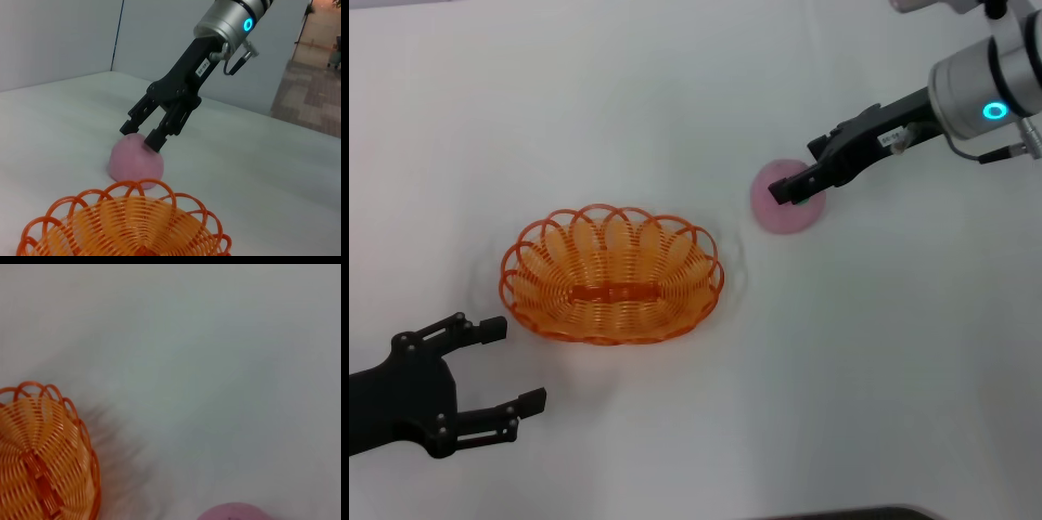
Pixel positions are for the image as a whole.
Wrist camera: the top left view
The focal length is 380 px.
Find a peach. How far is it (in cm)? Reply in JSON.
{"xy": [135, 163], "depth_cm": 41.7}
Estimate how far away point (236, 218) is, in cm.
42.5
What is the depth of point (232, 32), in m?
0.41
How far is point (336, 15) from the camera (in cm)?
328.7
